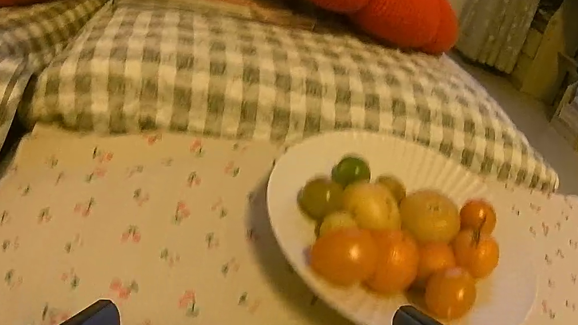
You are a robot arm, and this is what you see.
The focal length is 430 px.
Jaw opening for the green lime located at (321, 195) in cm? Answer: 3.0 centimeters.
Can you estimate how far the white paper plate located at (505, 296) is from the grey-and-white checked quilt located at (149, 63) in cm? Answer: 33.6 centimeters.
